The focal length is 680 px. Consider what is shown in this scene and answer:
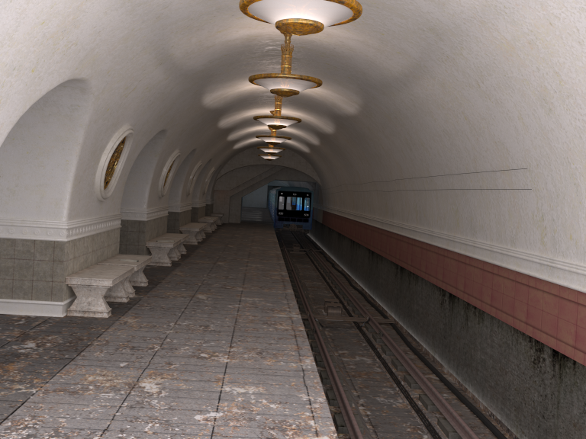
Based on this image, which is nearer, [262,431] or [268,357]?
[262,431]

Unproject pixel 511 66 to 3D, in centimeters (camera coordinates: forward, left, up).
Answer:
(661, -213, 149)

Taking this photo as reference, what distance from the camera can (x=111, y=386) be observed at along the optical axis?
19.2 ft

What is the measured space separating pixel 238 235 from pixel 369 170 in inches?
358

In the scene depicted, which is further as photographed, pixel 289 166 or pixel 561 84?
pixel 289 166

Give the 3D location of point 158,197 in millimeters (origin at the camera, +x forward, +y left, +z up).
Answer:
(16017, 3210, 536)

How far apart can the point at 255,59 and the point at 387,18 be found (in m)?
3.95

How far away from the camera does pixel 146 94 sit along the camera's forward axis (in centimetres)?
980

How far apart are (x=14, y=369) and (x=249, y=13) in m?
3.84

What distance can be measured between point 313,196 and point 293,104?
75.5 feet

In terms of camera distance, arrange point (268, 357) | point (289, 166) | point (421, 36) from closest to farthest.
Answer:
point (268, 357) → point (421, 36) → point (289, 166)

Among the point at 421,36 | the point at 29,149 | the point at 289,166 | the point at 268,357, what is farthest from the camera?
the point at 289,166

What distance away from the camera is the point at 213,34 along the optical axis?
8.87 metres

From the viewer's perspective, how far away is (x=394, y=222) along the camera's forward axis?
15.7m

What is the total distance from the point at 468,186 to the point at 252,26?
12.6 feet

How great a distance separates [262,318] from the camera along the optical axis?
30.9 ft

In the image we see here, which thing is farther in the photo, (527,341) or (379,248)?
(379,248)

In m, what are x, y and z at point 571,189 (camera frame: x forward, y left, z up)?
(6.63, -2.69, 0.29)

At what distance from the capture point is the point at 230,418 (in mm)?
5245

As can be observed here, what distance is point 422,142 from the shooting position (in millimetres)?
11465

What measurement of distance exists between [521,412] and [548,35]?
4614 millimetres

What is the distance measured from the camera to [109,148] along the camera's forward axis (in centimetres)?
965

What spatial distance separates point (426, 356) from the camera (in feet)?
40.2
